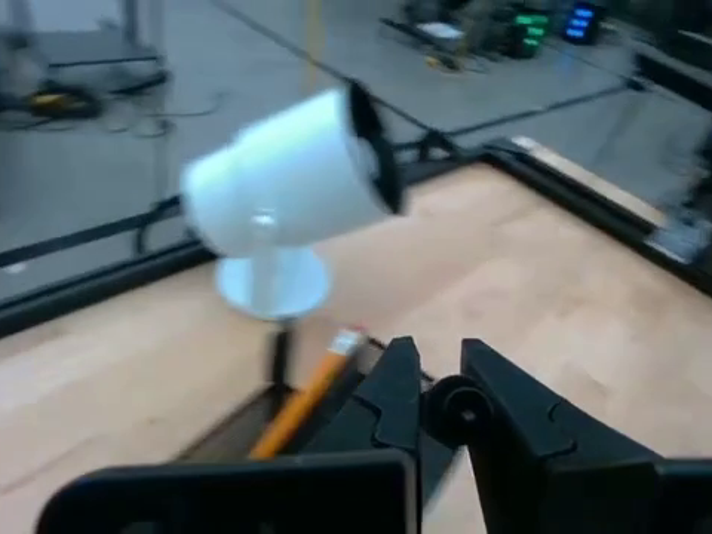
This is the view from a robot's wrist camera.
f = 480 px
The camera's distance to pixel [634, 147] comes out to 130.1 in.
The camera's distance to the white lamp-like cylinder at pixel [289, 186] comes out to 13.5 in.
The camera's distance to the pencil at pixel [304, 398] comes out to 9.7 in.
